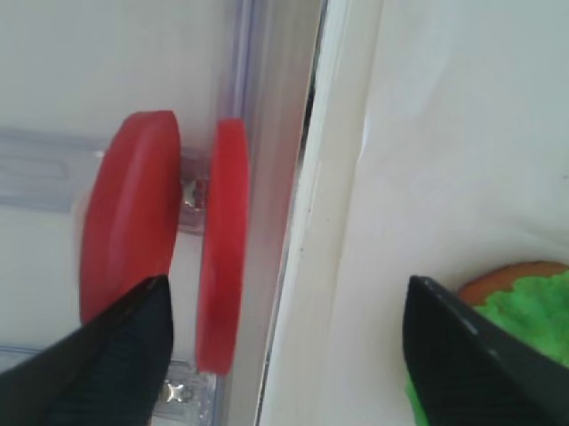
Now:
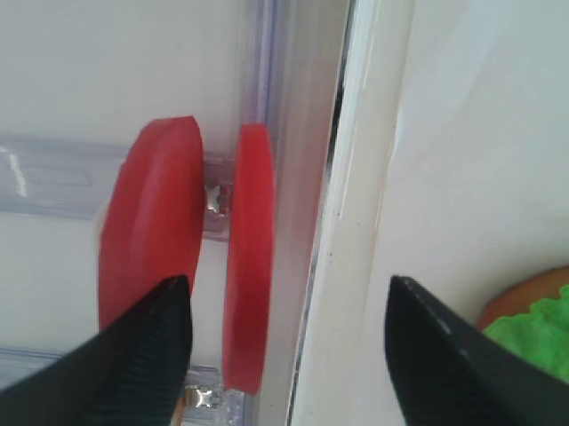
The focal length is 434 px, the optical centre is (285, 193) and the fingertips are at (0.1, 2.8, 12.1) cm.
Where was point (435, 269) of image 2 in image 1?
[400, 265]
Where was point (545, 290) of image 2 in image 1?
[499, 284]
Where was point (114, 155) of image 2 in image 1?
[91, 149]
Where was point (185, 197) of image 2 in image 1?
[163, 188]
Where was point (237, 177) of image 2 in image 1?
[214, 168]
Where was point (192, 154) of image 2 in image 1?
[170, 149]
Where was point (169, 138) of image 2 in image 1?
[149, 130]
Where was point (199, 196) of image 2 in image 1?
[176, 190]
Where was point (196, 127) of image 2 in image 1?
[175, 122]
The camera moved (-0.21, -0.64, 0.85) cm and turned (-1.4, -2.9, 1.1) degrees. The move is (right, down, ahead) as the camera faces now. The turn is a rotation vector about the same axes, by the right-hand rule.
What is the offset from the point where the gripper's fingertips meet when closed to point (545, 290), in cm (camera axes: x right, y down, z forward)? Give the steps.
Same point in image 1: (499, 284)
Lens distortion: small
Without the rotation = (499, 284) rotated by (1.4, 2.9, -1.1) degrees = (528, 271)
Disparity in y = 271 - 290 = -19 px
Pixels from centre = 271 - 193 = 78 px
Depth = (focal length · move down - pixels from centre · move ahead) / disparity = (434 · (-0.64) - 78 · 0.85) / (-19) = (-277.76 - 66.3) / (-19) = -344.06 / (-19) = 18.1 cm
Right of the camera ≈ 10.7 cm
Down from the camera ≈ 4.0 cm
From the fingertips = (right, down, depth) - fingertips = (10.7, 4.0, 18.1) - (0.1, 2.8, 12.1) = (10.6, 1.2, 6.0) cm
Between the fingers? no
